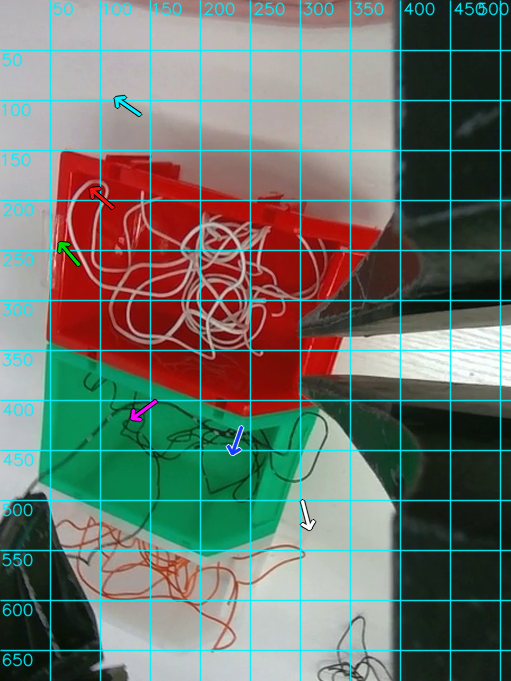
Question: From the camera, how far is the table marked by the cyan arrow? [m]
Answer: 0.325

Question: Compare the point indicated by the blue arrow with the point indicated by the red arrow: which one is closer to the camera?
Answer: point indicated by the red arrow

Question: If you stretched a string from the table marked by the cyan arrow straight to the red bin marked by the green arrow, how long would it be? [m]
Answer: 0.115

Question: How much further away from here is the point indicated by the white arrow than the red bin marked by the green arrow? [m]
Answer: 0.116

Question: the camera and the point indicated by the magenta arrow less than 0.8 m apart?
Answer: Yep

